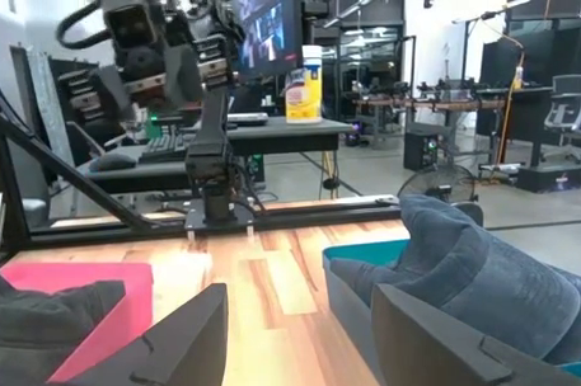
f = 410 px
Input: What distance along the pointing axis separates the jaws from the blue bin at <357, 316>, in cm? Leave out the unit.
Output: 24
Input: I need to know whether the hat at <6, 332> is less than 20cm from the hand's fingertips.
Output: No
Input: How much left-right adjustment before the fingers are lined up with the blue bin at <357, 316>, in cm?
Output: 8 right
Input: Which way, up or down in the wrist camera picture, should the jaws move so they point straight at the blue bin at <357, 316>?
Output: down
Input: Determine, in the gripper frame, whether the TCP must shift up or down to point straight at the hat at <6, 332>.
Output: down
